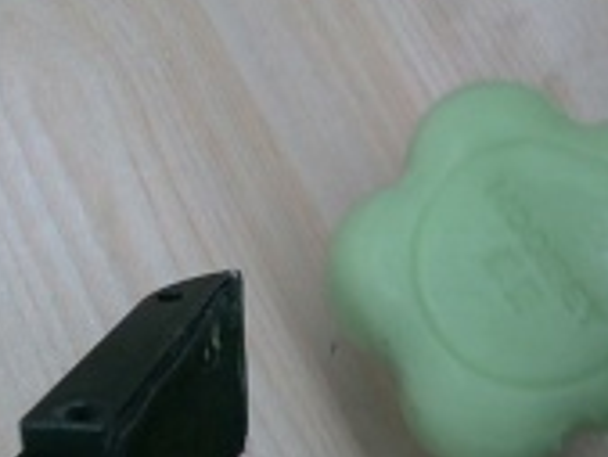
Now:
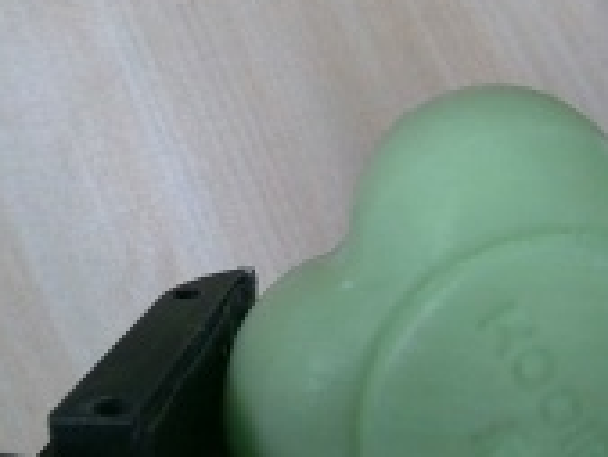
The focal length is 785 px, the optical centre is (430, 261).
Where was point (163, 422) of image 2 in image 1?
on the gripper
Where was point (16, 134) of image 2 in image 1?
out of view
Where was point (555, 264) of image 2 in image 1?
moved
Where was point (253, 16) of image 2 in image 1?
out of view
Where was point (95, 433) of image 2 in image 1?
on the gripper
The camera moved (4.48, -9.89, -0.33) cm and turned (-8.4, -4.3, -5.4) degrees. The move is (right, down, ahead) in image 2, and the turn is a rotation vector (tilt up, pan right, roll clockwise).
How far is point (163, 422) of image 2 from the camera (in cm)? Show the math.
Same point in image 1: it moves with the camera, so can't triangulate
Depth by eye: about 6.9 cm
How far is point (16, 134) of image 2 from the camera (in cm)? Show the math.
Same point in image 1: out of view, so can't triangulate
Depth by eye: about 15.8 cm
